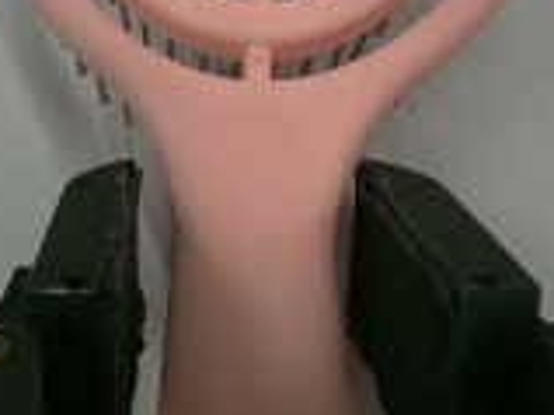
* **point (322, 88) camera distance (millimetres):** 81
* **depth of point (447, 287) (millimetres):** 70
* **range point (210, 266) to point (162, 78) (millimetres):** 21
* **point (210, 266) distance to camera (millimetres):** 77
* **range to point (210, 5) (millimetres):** 80
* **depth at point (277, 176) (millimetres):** 80
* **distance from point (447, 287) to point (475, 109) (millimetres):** 57
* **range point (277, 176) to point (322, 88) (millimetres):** 10
